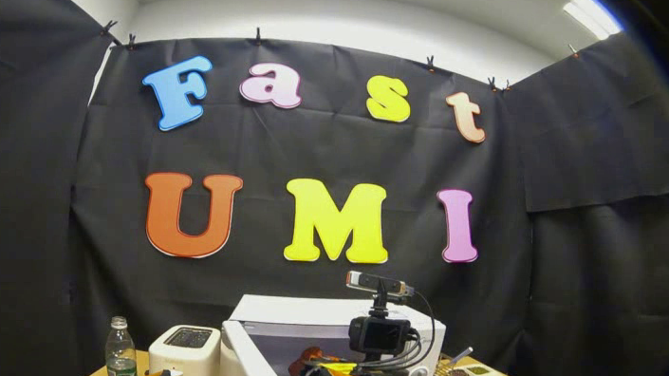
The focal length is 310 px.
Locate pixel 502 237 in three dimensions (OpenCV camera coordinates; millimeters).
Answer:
(665, 174, 1038)

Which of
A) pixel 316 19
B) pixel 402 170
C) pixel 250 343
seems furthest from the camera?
pixel 316 19

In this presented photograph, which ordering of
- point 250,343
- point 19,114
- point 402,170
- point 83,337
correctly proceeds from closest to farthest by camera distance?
1. point 250,343
2. point 19,114
3. point 83,337
4. point 402,170

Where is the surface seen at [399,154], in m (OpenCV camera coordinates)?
(0.239, -0.144, 1.095)

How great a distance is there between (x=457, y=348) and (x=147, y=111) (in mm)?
1470

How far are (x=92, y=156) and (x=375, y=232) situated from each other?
96.5 cm

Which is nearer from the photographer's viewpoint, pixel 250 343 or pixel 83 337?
pixel 250 343

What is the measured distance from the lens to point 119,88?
2.805ft

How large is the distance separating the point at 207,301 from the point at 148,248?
0.842ft

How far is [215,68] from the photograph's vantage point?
1.015 metres

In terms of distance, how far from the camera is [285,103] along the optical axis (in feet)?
3.417

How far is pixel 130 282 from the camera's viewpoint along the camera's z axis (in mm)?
690

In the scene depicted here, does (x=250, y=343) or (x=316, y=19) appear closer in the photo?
(x=250, y=343)

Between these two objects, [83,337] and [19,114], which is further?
[83,337]

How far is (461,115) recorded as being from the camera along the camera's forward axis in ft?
3.959

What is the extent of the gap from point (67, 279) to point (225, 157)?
2.219 feet

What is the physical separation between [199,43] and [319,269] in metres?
1.090

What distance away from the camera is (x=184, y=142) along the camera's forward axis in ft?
2.939

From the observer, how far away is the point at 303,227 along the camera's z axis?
919mm

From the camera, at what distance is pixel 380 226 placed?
98.8 cm

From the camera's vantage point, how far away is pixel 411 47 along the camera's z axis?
4.402 feet

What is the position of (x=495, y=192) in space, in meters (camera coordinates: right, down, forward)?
(0.662, -0.014, 1.114)

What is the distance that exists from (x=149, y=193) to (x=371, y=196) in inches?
28.24
